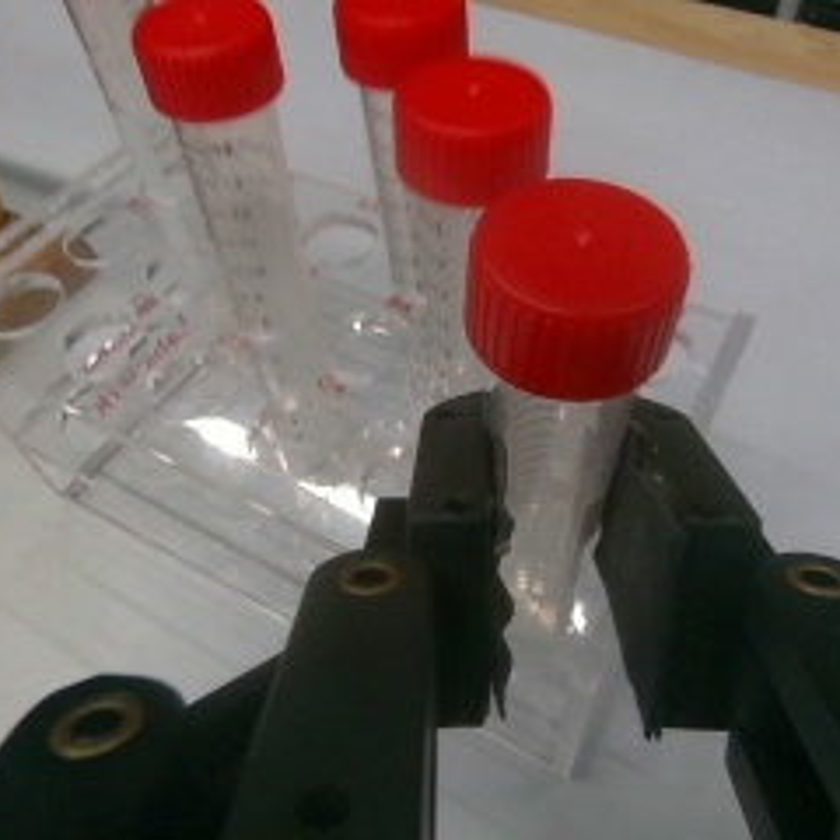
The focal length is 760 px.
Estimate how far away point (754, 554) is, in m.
0.073
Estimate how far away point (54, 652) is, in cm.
18.5
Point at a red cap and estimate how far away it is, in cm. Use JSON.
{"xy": [575, 288], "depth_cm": 5.5}
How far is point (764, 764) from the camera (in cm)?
7.0
